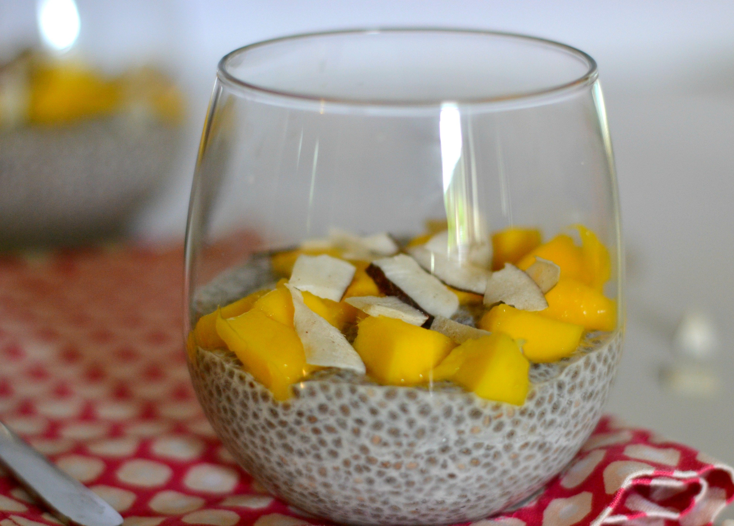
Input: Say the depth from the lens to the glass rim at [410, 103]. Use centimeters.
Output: 19.0 centimeters
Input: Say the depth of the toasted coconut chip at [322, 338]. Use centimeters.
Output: 19.5 centimeters
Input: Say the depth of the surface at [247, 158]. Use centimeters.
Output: 22.0 centimeters
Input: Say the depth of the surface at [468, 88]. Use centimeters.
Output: 25.6 centimeters
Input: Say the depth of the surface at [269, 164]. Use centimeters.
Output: 21.8 centimeters
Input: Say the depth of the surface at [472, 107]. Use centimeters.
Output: 19.6 centimeters
